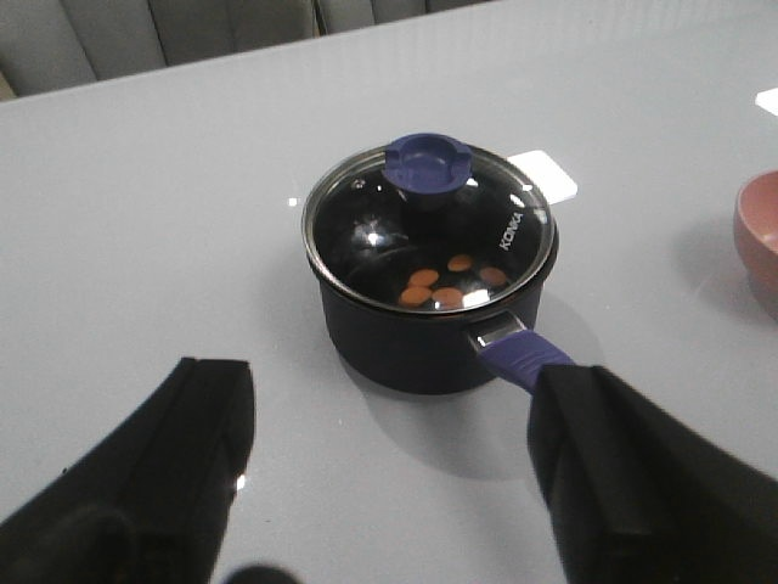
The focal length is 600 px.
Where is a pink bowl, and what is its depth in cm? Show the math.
Location: (757, 197)
Edge pixels: (756, 177), (756, 298)
Size in the image = 298 - 177 = 121 px
True size ≈ 9.6 cm
Depth = focal length · true size / size in the image = 600 · 9.6 / 121 = 47.6 cm
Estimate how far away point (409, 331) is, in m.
0.362
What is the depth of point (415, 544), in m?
0.350
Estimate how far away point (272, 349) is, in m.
0.457
